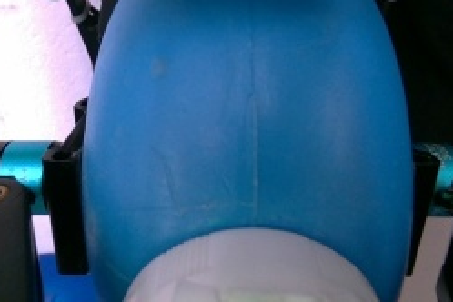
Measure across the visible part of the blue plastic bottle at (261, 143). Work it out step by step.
True size: about 6.0 cm
Opposite edges: (86, 148), (408, 140)
Size in the image = sqrt((408 - 86)^2 + (148 - 140)^2) = 322 px
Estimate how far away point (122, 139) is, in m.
0.070
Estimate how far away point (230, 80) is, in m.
0.069
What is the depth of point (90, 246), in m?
0.075
